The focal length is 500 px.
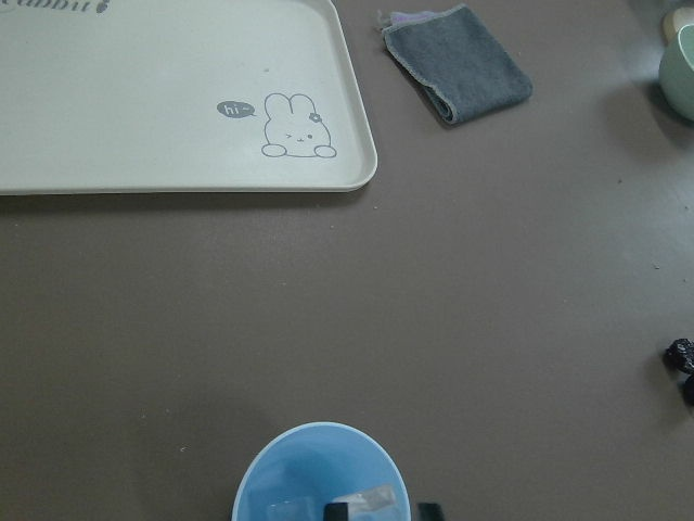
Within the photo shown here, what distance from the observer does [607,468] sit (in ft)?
1.17

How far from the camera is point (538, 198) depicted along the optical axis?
0.46 meters

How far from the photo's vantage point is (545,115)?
51.1 cm

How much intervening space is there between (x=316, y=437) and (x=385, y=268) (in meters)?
0.16

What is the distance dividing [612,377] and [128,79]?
1.411 feet

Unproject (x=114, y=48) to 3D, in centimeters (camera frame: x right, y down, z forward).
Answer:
(-17.4, -16.1, 37.6)

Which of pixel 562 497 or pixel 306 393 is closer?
pixel 306 393

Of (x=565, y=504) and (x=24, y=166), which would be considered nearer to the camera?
(x=24, y=166)

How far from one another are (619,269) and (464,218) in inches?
6.11

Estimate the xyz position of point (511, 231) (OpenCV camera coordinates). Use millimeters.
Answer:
(138, -27, 427)

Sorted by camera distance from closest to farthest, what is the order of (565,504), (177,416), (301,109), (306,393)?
(177,416), (306,393), (565,504), (301,109)

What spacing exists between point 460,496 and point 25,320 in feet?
0.91

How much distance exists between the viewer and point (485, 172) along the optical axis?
0.45m

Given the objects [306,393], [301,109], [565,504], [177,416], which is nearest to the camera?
[177,416]

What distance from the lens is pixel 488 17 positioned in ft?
1.82

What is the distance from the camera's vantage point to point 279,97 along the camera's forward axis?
40.7 cm

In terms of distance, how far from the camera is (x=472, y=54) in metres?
0.50

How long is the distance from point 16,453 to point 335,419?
170mm

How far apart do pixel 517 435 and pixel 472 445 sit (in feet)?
0.12

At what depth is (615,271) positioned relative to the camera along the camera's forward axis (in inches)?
17.57

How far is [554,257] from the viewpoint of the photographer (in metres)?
0.43

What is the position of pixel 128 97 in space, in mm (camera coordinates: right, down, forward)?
(-157, -119, 361)
